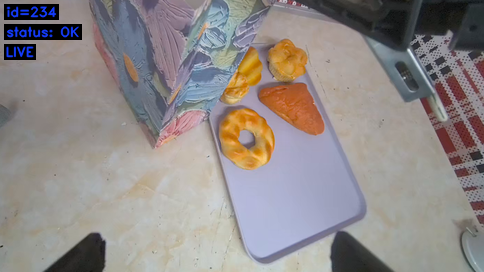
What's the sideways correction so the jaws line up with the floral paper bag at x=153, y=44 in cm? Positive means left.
5.6

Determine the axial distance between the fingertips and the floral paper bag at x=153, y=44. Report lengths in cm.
15.5

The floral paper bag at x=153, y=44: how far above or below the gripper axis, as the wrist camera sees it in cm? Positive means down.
-4.5

